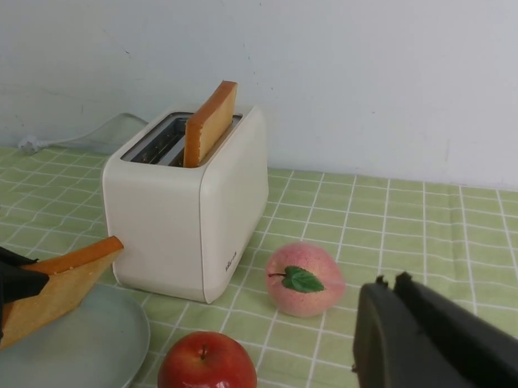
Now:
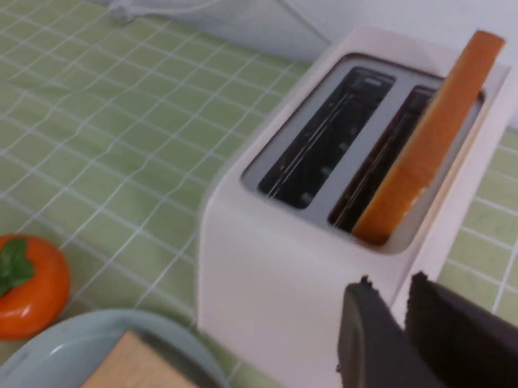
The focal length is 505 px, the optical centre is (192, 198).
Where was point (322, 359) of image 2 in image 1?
[181, 245]
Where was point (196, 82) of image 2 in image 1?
[92, 176]
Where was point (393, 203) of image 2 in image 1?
[192, 143]
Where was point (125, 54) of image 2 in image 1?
[37, 169]
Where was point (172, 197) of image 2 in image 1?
[84, 234]
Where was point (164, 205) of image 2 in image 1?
[79, 239]
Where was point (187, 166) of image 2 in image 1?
[93, 218]
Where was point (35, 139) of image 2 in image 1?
out of view
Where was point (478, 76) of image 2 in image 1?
[224, 95]
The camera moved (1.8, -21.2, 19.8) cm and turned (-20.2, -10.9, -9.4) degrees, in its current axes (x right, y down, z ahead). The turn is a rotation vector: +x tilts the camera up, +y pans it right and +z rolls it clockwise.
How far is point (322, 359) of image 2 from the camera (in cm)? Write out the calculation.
Same point in image 1: (181, 245)
Lens distortion: small
Without the rotation = (181, 245) rotated by (20.2, 10.9, 9.4) degrees = (287, 69)
Parallax in y = 69 − 359 = -290 px
Pixels from centre = 69 − 198 = -129 px
Depth = (focal length × move down − pixels from centre × move ahead) ÷ parallax = (505 × (-21.2) − (-129) × 19.8) ÷ (-290) = (-10706 − (-2554.2)) ÷ (-290) = -8151.8 ÷ (-290) = 28.1 cm
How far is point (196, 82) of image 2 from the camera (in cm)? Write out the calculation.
Same point in image 1: (92, 176)
Lens distortion: small
Without the rotation = (92, 176) rotated by (20.2, 10.9, 9.4) degrees = (206, -20)
Parallax in y = -20 − 82 = -102 px
Pixels from centre = -20 − 198 = -218 px
Depth = (focal length × move down − pixels from centre × move ahead) ÷ parallax = (505 × (-21.2) − (-218) × 19.8) ÷ (-102) = (-10706 − (-4316.4)) ÷ (-102) = -6389.6 ÷ (-102) = 62.6 cm
